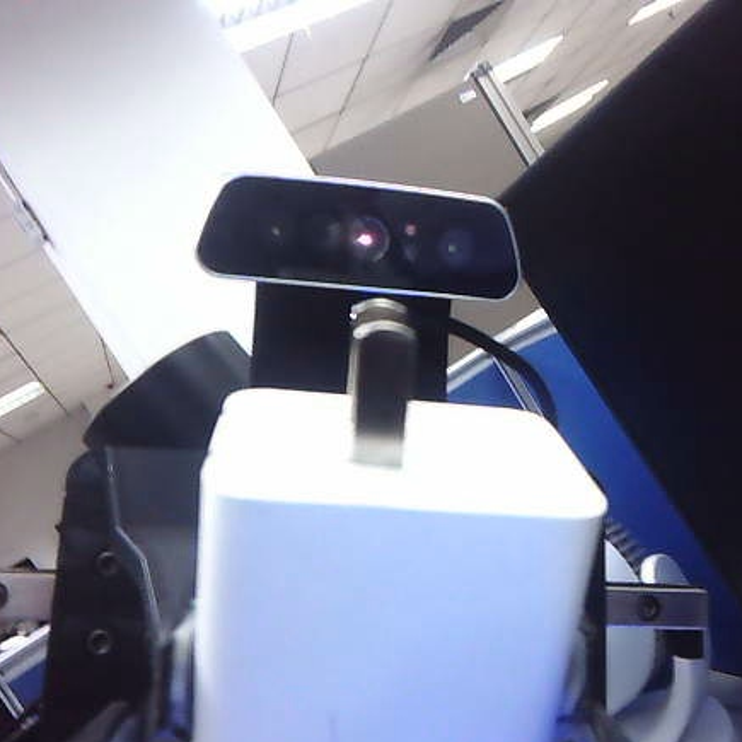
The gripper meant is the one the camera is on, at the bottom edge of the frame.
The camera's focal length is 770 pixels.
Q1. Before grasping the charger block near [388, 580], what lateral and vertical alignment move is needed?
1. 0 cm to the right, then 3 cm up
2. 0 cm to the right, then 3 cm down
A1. 1. 0 cm to the right, then 3 cm up

